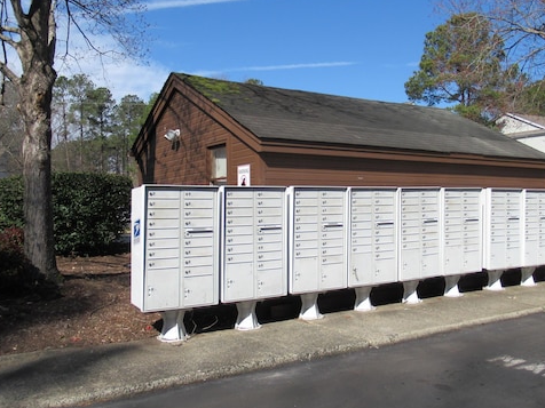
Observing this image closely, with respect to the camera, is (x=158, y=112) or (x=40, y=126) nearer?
(x=40, y=126)

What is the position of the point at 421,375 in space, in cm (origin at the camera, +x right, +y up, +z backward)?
(148, -170, -528)

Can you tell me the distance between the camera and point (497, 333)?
6960mm

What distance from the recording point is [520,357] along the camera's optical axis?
5.89 metres

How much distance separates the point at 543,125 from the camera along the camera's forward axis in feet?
177

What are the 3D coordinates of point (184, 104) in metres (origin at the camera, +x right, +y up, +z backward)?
(-2.31, 2.63, -13.86)

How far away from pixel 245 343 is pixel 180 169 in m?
8.84

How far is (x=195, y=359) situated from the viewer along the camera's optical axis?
18.3 ft

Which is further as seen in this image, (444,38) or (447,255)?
(444,38)

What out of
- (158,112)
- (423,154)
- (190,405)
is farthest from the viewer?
(158,112)

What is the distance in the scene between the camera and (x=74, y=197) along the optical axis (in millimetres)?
11404

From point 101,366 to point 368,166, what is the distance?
7.80 metres

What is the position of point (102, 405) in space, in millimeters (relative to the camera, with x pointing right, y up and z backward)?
(-1434, -1698, -4515)

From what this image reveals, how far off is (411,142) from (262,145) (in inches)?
174

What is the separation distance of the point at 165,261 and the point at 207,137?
23.1 feet

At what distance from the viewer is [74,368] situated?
521 cm

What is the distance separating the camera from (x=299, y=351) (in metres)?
5.90

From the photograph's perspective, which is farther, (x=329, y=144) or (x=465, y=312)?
(x=329, y=144)

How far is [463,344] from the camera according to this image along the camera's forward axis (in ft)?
21.1

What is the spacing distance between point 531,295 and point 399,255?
2.97m

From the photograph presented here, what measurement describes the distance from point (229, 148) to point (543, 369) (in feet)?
25.3

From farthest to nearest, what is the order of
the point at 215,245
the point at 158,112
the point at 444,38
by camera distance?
the point at 444,38, the point at 158,112, the point at 215,245

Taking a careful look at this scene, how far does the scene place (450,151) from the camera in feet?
42.7
